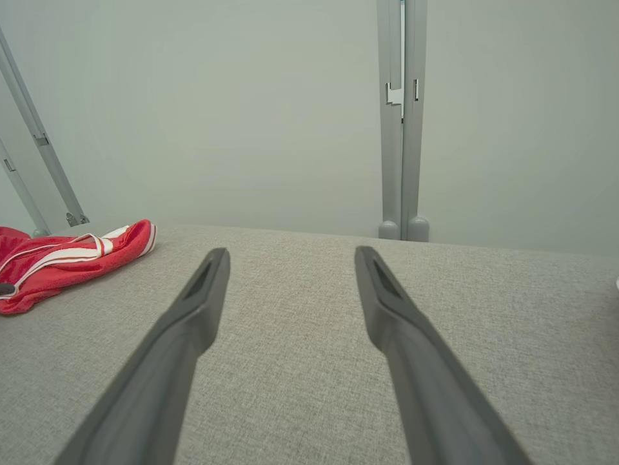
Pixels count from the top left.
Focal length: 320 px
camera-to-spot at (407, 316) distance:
8 cm
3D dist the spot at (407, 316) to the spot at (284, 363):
15 cm
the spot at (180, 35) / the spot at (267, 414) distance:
69 cm
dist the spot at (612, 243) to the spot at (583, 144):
18 cm
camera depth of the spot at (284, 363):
21 cm
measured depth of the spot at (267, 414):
18 cm
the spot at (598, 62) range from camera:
45 cm
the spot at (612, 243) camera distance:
55 cm
